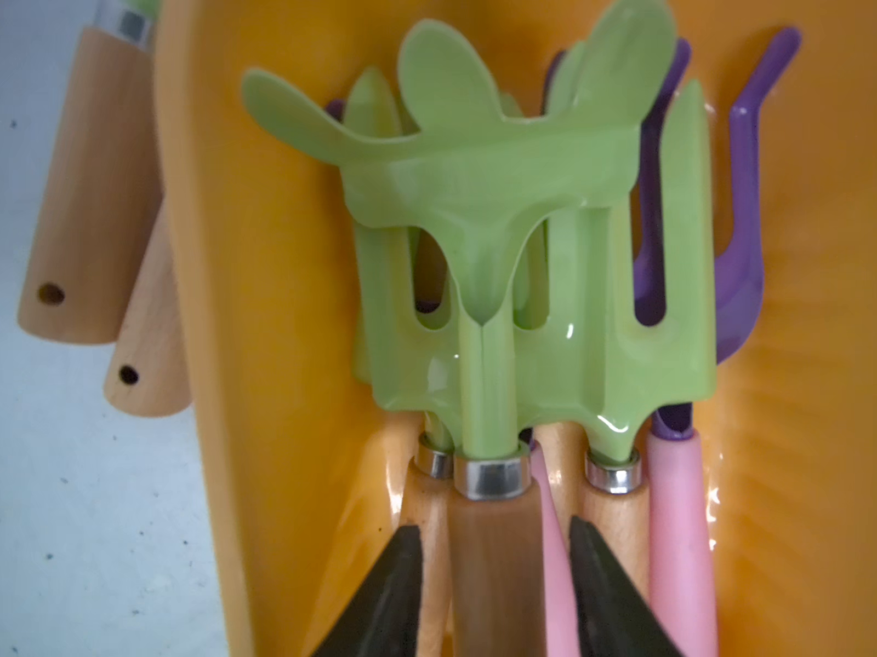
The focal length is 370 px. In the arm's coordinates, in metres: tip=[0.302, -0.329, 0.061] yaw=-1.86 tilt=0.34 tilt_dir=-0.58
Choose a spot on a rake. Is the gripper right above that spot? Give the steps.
Rake: pixel (484, 170)
Spot straight below the gripper: (482, 536)
Error right in the image ≈ 0.000 m
Error up in the image ≈ 0.084 m
Image right, in the arm's axes = (cos(yaw), sin(yaw)) = (cos(-1.86), sin(-1.86)) = (-0.285, -0.958)
Image up, in the arm's axes = (-sin(yaw), cos(yaw)) = (0.958, -0.285)
Move = error right * image right + error up * image up = 0.000 * (-0.285, -0.958) + 0.084 * (0.958, -0.285) = (0.080, -0.024) m
New position = tip + move = (0.302, -0.329) + (0.080, -0.024) = (0.382, -0.353) m
Length of the move = sqrt(0.080^2 + (-0.024)^2) = 0.084 m
Lined up (within 0.02 m)? 0.084 >= 0.02, so no
